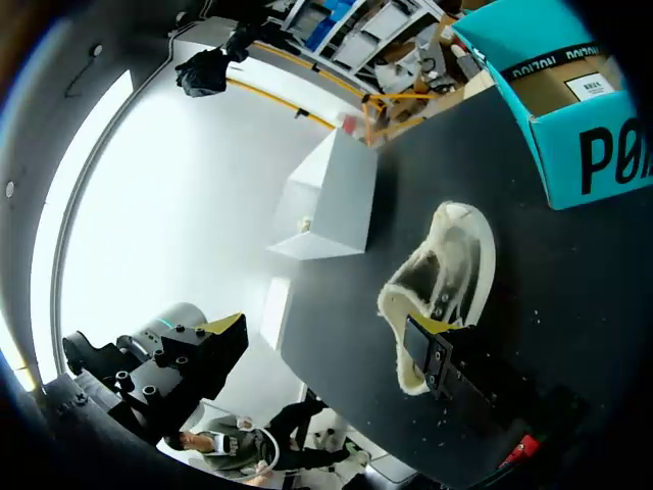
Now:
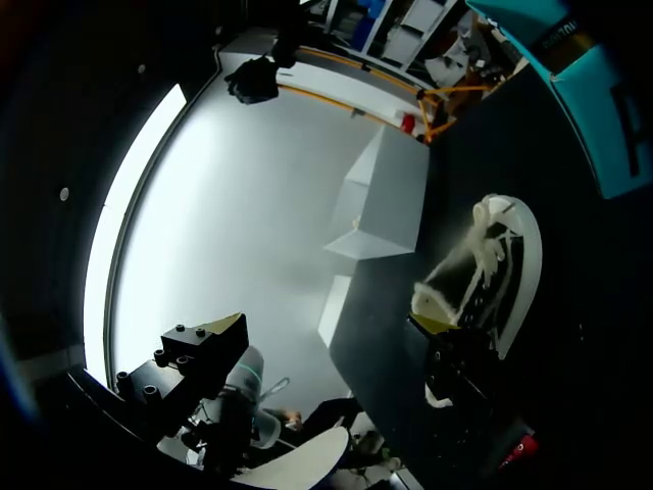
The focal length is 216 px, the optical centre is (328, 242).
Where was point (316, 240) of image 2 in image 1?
[253, 240]
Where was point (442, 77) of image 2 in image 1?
[389, 83]
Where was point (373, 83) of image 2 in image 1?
[320, 84]
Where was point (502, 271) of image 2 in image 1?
[463, 270]
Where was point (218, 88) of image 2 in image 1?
[166, 77]
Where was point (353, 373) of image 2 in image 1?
[313, 372]
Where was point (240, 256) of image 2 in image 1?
[177, 258]
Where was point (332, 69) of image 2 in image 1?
[282, 67]
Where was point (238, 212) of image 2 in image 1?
[175, 212]
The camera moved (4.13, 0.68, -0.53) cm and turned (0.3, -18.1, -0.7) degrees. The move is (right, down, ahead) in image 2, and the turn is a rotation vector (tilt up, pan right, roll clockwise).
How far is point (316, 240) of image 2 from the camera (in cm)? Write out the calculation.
In image 1: (253, 240)
Lens distortion: small
Corrected for the turn = (253, 240) rotated by (-0.3, 18.1, 0.7) degrees = (324, 241)
Shift in x = 324 - 316 = 8 px, too small to triangulate
Estimated depth ~ 172.0 cm
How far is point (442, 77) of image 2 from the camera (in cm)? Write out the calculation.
In image 1: (389, 83)
Lens distortion: too large to triangulate
Estimated depth ~ 149.4 cm
